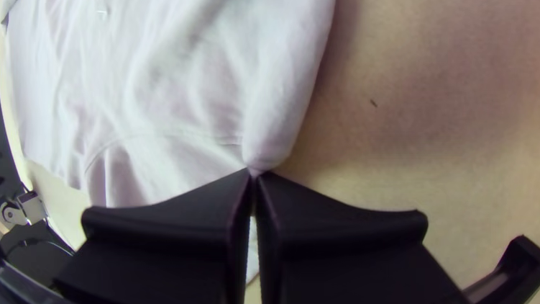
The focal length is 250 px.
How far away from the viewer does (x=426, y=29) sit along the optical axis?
0.074m

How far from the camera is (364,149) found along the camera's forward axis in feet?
0.332

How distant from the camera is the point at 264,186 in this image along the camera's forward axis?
0.270 ft

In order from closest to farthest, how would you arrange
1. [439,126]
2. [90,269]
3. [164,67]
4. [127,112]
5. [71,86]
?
1. [90,269]
2. [439,126]
3. [164,67]
4. [127,112]
5. [71,86]

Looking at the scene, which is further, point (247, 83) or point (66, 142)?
point (66, 142)

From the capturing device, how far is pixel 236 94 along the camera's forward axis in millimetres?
106

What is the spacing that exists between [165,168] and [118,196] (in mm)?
70

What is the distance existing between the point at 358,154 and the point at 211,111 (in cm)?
7.0

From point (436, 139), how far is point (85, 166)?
257 millimetres

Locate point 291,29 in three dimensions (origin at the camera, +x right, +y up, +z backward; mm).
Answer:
(9, 47, -86)

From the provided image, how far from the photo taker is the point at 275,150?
0.347ft

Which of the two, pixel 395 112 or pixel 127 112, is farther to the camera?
pixel 127 112

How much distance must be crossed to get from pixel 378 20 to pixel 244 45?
0.058m

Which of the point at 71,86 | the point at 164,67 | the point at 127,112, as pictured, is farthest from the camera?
the point at 71,86

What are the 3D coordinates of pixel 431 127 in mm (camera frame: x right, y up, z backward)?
(68, 7, -87)

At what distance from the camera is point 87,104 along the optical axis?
15.6 cm

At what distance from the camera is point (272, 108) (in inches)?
3.89

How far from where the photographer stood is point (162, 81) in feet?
0.389

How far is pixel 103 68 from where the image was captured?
0.139 meters

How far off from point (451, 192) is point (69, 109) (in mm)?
283

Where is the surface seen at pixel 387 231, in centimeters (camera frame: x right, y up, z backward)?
(2.2, -1.5, -4.1)

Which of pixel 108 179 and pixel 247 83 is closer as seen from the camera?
pixel 247 83

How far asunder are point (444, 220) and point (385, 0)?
10.6 cm
